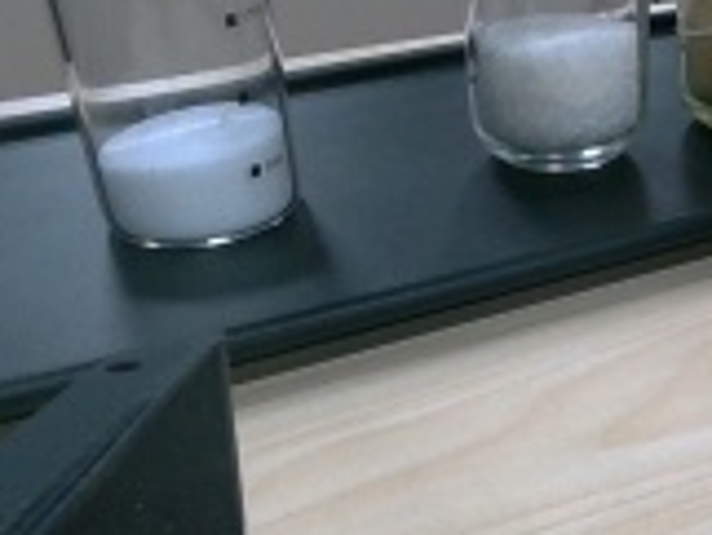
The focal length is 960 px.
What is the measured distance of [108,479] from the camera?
8.0cm

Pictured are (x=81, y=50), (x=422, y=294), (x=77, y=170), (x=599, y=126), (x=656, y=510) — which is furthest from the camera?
(x=77, y=170)

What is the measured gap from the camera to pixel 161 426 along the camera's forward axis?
8.9cm

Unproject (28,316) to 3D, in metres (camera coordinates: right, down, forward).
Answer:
(-0.080, 0.013, 0.263)

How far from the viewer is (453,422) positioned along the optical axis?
21.6 centimetres

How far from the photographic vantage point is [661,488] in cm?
18.5

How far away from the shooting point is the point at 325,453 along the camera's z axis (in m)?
0.213

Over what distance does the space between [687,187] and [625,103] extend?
34 millimetres

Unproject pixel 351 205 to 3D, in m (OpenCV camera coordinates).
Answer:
(0.000, -0.019, 0.306)

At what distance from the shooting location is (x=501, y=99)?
29.9 cm

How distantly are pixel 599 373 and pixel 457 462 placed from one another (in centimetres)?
4.6

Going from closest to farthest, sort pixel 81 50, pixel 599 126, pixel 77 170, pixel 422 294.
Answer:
pixel 422 294, pixel 81 50, pixel 599 126, pixel 77 170

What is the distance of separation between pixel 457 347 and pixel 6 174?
0.617ft

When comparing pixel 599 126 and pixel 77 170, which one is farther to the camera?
pixel 77 170

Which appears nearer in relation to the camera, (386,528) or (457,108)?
(386,528)

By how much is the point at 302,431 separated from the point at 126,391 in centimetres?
13.4

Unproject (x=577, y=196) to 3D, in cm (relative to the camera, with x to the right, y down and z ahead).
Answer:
(6.9, -2.2, 29.2)

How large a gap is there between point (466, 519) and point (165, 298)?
0.112m

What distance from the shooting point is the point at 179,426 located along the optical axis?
0.093 m

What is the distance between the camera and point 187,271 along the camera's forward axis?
0.908ft

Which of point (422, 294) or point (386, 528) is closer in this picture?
point (386, 528)

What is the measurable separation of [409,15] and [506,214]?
1.478m

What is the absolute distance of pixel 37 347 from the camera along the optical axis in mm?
248
